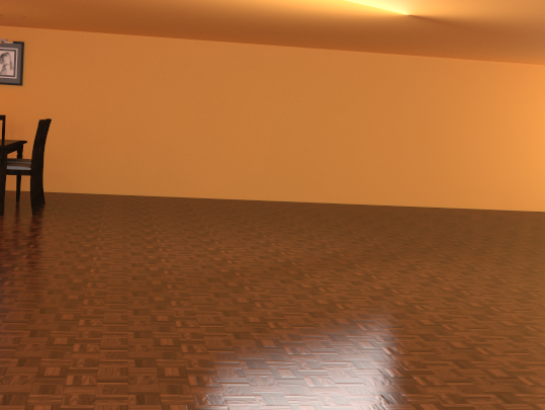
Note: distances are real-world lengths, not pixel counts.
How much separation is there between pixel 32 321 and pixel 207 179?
19.6ft

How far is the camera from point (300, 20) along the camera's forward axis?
23.3 feet

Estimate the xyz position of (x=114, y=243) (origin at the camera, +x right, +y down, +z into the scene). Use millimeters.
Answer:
(-1093, 264, 6267)

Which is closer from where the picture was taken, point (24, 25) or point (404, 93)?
point (24, 25)

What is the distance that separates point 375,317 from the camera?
14.3 feet

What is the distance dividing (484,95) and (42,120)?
204 inches

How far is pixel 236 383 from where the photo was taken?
3197 millimetres

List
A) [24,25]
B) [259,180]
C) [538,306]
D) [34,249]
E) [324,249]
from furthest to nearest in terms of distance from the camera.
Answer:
1. [259,180]
2. [24,25]
3. [324,249]
4. [34,249]
5. [538,306]

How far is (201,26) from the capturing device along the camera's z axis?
8.12 m

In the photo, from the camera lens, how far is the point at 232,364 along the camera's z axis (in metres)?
3.42

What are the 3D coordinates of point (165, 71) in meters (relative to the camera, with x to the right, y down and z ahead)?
(-1.15, -1.44, 9.64)

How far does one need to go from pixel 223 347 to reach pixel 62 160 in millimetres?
6332

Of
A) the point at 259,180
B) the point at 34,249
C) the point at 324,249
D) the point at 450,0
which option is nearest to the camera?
the point at 450,0

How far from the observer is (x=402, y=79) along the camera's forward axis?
1007 centimetres

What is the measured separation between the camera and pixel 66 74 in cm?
948

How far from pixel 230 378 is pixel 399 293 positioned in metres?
1.97

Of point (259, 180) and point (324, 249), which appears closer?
point (324, 249)

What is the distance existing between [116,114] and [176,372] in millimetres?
6636

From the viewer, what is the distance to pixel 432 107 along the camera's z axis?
1016 centimetres

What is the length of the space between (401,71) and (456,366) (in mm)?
6890

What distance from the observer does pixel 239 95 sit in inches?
386

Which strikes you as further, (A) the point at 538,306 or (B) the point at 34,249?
(B) the point at 34,249

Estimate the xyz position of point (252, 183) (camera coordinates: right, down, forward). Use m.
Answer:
(-0.22, -0.24, 9.92)
